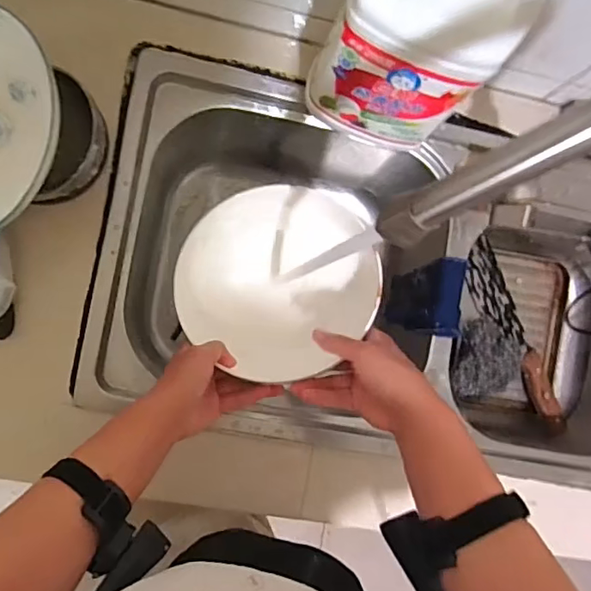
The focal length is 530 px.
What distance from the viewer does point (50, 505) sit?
37.2 cm

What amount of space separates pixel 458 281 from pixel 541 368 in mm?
234

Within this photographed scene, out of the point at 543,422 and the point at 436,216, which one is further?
the point at 543,422

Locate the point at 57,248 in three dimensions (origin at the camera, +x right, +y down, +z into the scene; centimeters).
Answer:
(-28.0, -5.3, 60.3)

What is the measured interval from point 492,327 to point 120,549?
584 mm

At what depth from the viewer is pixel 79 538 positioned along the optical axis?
0.372 metres

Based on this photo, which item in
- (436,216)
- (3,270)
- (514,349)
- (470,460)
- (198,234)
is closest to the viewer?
(436,216)

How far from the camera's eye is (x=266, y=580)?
361 mm

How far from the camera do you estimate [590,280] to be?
81.8 centimetres

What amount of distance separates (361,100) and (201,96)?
18.8 cm

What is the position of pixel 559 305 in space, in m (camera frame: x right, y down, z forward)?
(0.383, 0.019, 0.825)

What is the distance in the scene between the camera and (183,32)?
60.7 centimetres

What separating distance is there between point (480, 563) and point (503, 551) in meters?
0.018

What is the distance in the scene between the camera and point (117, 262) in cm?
56.9

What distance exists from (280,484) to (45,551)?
11.34 inches

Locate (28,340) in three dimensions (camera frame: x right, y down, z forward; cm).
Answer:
(-32.2, 5.6, 61.2)

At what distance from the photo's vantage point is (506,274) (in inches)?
32.55

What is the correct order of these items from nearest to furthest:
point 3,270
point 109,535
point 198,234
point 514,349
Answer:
1. point 109,535
2. point 3,270
3. point 198,234
4. point 514,349

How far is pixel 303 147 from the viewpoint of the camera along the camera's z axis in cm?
80.8

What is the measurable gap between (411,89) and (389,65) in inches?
1.35

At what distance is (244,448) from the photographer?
1.922 ft

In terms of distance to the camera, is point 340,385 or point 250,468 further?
point 250,468

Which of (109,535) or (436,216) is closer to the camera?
(436,216)
